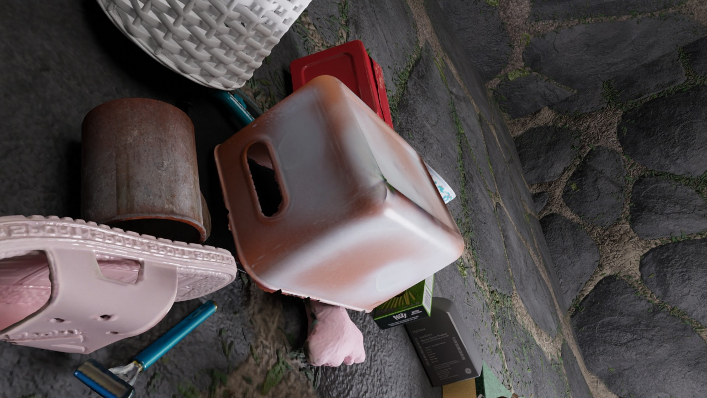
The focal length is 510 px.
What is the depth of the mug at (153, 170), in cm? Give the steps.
Opposite edges: (147, 98), (147, 234)
Real size ≈ 11.2 cm
Apparent size = 234 − 98 = 136 px
Depth = focal length × real size ÷ apparent size = 510 × 11.2 ÷ 136 = 42.0 cm
